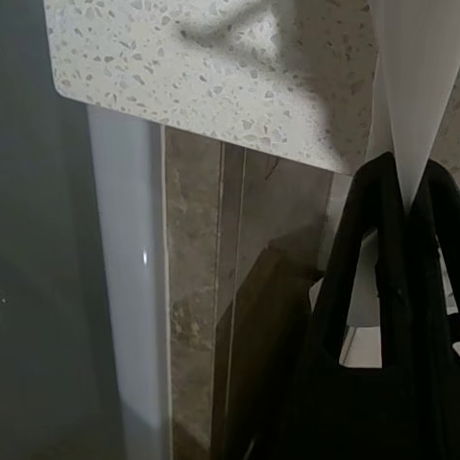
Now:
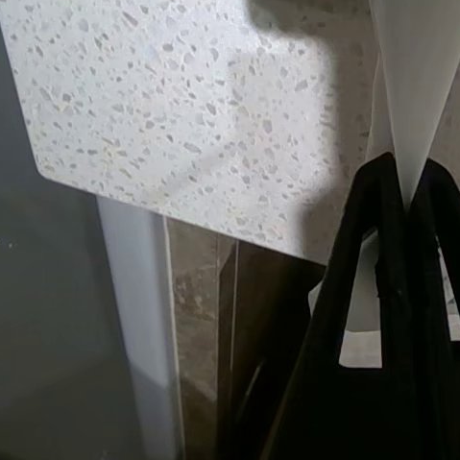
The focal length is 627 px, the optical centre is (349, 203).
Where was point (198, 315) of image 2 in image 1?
[194, 345]
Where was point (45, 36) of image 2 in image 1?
out of view
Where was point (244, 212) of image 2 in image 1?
[253, 113]
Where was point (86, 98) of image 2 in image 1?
out of view
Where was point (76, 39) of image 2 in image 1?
out of view
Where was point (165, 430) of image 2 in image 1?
out of view
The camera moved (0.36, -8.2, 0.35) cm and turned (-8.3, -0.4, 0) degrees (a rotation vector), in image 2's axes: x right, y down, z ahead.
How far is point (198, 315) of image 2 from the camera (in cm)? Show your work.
Match in image 1: (194, 345)
Lens distortion: small
With the camera's turn undone = (194, 345) rotated by (8.3, 0.4, 0) degrees = (202, 252)
Parallax in y = 252 - 315 = -63 px
Pixels from centre = 252 - 203 = 49 px
Depth = (focal length * move down - pixels from centre * move ahead) / parallax = (627 * (-8.2) - 49 * 0.35) / (-63) = (-5141.4 - 17.15) / (-63) = -5158.55 / (-63) = 81.9 cm
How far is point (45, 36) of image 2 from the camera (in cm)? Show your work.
Match in image 1: out of view, so can't triangulate
Depth ≈ 22.4 cm
